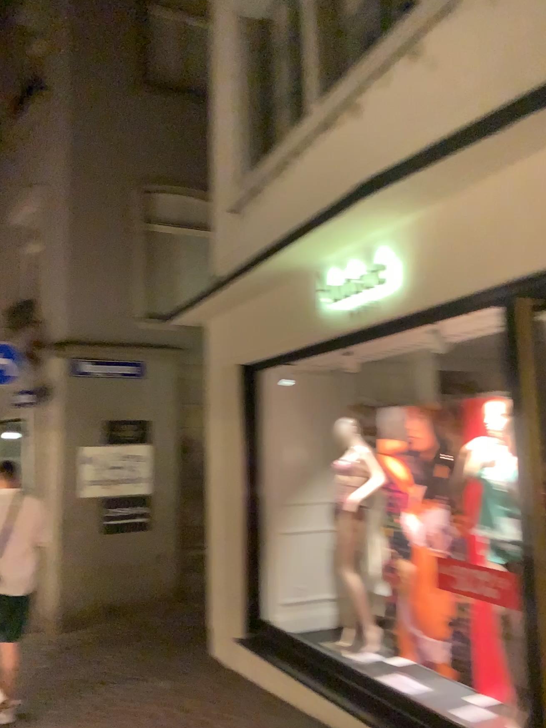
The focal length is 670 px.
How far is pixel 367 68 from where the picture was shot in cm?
379

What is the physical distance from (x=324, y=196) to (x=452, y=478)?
193 cm

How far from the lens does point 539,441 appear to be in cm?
293

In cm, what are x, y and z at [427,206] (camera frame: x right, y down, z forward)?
(75, -76, 322)

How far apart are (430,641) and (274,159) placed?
357 centimetres

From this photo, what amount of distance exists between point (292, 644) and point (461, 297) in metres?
2.89

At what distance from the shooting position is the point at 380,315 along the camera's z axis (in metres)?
3.73

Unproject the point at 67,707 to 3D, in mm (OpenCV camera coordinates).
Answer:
(-1465, 2445, 4789)

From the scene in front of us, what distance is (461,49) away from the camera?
3.08 meters

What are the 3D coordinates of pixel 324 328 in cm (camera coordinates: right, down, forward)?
(32, -23, 421)

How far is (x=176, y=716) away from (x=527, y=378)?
3258 millimetres

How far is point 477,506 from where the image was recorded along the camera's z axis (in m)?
3.62

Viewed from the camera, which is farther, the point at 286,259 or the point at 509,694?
the point at 286,259

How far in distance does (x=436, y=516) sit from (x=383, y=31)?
310 cm

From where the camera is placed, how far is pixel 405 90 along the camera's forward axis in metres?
3.46

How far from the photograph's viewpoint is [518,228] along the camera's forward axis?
275cm

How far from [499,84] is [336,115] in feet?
4.69

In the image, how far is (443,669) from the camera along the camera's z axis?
4.41m

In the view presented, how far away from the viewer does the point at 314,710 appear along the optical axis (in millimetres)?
4153

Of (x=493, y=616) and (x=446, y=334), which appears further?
(x=493, y=616)

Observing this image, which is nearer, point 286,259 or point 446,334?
point 446,334
